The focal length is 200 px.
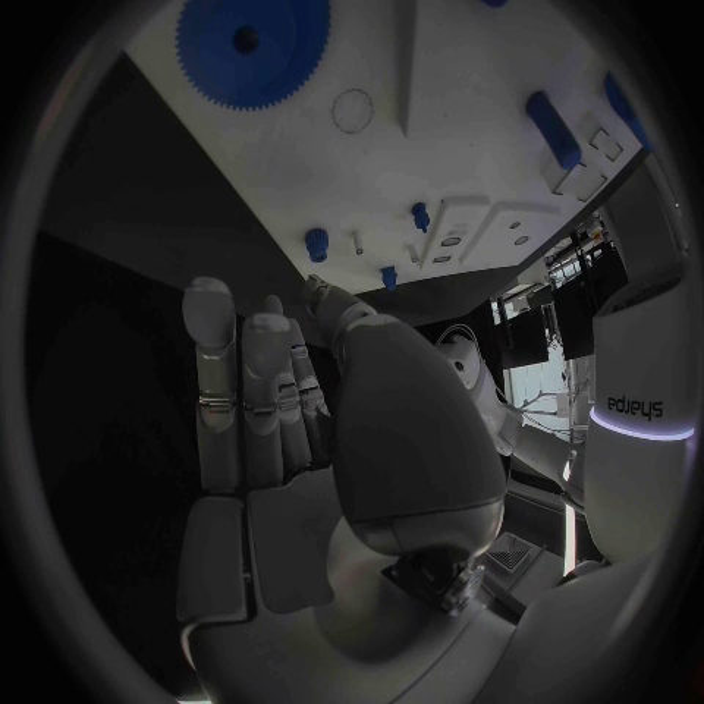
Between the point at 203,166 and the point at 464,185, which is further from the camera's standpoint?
the point at 464,185

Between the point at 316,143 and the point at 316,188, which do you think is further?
the point at 316,188

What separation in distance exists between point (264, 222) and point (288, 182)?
0.135 ft

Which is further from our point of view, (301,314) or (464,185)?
(301,314)

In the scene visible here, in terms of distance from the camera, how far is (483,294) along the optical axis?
0.44 metres

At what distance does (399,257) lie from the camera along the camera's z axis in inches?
9.25

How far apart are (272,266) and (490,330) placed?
5.363 ft

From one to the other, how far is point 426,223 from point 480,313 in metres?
1.56

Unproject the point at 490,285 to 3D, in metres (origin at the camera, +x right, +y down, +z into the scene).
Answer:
(0.337, -0.123, 0.380)

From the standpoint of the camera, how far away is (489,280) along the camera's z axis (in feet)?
1.16

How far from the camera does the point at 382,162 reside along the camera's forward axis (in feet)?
0.36

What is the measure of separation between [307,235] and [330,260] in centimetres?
5.4

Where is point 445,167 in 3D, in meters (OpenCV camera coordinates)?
(0.075, -0.111, 0.114)

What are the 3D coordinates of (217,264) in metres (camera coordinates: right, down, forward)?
(-0.137, -0.074, 0.178)

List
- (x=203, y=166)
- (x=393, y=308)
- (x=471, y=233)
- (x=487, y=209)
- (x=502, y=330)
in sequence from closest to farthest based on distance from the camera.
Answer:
(x=203, y=166) < (x=487, y=209) < (x=471, y=233) < (x=393, y=308) < (x=502, y=330)

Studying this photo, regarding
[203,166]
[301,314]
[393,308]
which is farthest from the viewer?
[393,308]

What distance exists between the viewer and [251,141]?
0.08 metres

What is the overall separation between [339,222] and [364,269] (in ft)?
0.31

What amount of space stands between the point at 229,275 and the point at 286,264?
0.227 feet

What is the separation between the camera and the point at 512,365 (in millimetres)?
1208

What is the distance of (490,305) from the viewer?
130.7 centimetres

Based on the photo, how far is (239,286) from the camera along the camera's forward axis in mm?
230

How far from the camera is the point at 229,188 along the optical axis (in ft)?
0.34
